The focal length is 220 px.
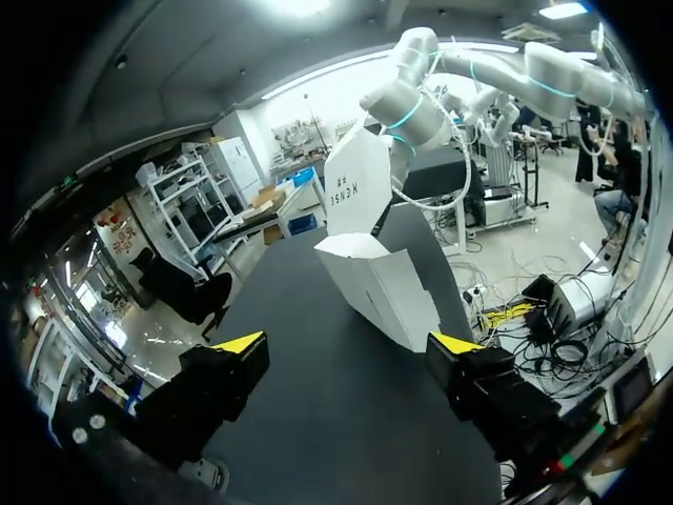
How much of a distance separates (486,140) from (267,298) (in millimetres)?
2015

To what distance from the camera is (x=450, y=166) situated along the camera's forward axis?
1105 millimetres

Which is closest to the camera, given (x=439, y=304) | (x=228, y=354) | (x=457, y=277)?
(x=228, y=354)

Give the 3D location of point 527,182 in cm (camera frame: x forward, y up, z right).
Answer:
(141.0, 70.3, 163.6)

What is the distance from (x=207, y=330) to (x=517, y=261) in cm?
274.3

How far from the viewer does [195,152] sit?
8.528ft

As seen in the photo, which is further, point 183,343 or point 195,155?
point 195,155

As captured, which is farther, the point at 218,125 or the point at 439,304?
the point at 218,125

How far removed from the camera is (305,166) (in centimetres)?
426.1

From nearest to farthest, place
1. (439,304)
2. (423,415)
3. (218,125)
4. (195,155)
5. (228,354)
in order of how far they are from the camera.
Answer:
(228,354), (423,415), (439,304), (195,155), (218,125)

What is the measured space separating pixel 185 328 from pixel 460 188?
313.3 centimetres

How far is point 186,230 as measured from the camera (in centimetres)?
240.3

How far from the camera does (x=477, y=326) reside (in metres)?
1.00

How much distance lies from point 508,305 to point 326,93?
479.9 cm

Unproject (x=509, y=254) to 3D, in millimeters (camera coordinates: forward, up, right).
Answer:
(1342, 46, 1229)

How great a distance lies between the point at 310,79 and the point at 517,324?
5.19m

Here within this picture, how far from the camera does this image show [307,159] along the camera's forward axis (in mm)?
4251

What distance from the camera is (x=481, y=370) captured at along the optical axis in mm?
63

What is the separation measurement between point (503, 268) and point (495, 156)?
97.5 cm

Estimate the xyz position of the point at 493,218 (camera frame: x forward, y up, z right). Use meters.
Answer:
(1.489, 0.340, 1.195)

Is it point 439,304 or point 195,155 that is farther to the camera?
point 195,155

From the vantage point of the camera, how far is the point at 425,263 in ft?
1.75

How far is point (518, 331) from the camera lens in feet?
2.73
